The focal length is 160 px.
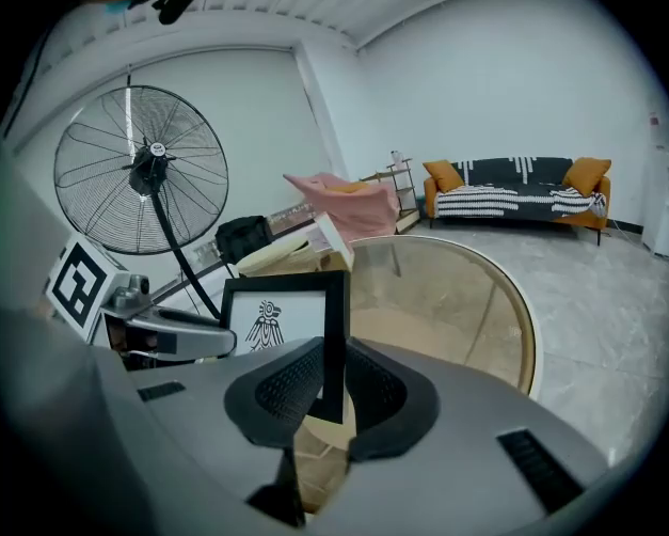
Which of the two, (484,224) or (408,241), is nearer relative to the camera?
(408,241)

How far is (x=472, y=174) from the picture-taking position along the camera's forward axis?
133.1 centimetres

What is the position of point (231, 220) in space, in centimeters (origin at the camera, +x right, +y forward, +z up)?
(-85.3, 116.6, 38.4)

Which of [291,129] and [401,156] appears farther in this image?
[401,156]

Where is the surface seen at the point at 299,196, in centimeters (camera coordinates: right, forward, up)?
(-34.7, 147.9, 69.4)

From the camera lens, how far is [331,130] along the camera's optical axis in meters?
1.348

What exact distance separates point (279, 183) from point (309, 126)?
0.767 meters

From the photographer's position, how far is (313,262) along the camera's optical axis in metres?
0.375

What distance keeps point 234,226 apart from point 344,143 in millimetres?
1346

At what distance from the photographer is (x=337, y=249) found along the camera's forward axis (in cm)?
34.5

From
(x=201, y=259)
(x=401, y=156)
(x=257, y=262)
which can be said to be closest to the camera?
(x=257, y=262)

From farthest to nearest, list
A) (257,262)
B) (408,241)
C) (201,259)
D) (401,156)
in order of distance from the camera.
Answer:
(401,156) > (201,259) > (408,241) > (257,262)

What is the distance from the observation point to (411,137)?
5.402ft

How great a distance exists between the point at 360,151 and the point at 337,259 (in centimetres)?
179.2

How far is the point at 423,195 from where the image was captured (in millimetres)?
1890

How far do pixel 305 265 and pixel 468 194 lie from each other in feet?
5.152

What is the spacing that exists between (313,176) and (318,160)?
1.108 feet

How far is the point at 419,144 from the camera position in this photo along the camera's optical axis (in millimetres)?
1635

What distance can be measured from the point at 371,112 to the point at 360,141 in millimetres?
627

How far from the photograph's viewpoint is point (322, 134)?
4.703 ft

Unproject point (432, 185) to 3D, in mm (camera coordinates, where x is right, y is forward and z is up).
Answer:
(969, 1331, 811)

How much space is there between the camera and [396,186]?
1964 millimetres

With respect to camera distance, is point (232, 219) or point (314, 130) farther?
point (314, 130)
